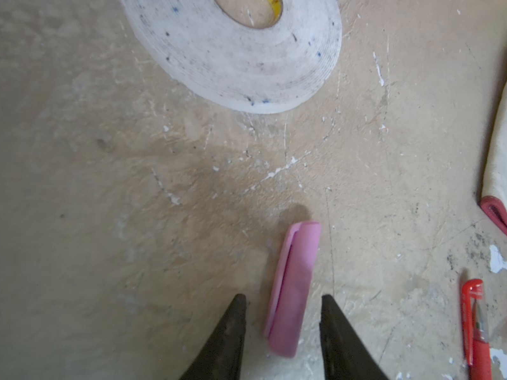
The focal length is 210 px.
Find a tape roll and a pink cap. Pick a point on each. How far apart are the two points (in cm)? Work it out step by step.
Tape roll: at (243, 59), depth: about 10.7 cm
Pink cap: at (293, 289), depth: about 9.8 cm
Difference across the image: about 10.7 cm
Depth difference = 10.7 - 9.8 = 0.9 cm
Distance = sqrt(difference across the image^2 + depth difference^2) = sqrt(10.7^2 + 0.9^2) = 10.7 cm
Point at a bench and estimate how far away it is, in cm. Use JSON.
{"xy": [112, 197], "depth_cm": 8.7}
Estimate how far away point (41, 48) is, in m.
0.086
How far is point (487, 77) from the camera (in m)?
0.214
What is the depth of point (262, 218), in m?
0.108
